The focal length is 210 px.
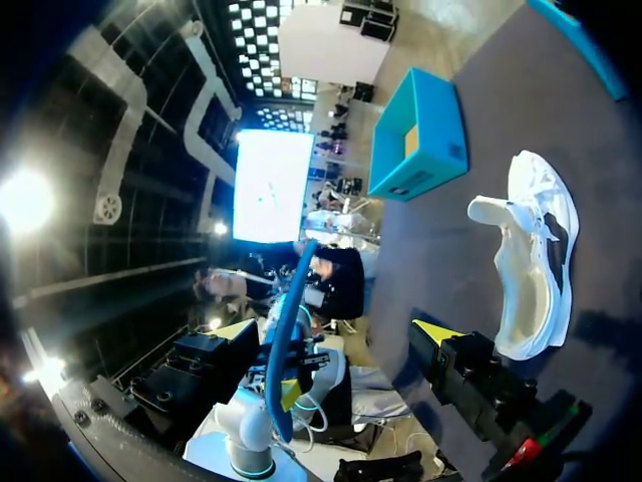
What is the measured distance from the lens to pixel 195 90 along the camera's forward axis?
3.086 m

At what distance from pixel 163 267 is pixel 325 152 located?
517.1 cm

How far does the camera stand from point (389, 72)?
350.5 centimetres

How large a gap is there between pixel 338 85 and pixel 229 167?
4.182 meters

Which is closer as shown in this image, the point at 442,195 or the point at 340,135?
the point at 442,195

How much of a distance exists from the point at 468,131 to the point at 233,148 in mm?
6704

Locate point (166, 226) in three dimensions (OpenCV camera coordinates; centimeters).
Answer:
(-375.1, -45.2, 357.4)

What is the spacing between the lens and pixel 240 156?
1559 mm

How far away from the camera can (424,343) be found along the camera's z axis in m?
0.090

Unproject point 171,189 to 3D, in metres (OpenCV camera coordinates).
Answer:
(-3.625, -1.271, 3.509)

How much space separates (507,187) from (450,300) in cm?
27.6

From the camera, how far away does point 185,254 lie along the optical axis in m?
4.354

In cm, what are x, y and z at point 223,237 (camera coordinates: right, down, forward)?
(-343.9, -28.8, 585.8)

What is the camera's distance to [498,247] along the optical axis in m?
0.303

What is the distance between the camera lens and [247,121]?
5509mm

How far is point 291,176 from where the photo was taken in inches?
66.20

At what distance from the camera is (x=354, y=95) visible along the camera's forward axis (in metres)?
4.869

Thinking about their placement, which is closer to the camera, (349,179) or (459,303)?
(459,303)

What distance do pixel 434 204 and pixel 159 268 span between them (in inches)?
204.25

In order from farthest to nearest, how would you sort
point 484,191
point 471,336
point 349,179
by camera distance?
point 349,179 > point 484,191 > point 471,336

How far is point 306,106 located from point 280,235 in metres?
5.584

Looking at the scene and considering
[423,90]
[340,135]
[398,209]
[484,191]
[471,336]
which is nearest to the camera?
[471,336]

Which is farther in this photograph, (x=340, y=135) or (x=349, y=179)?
(x=340, y=135)
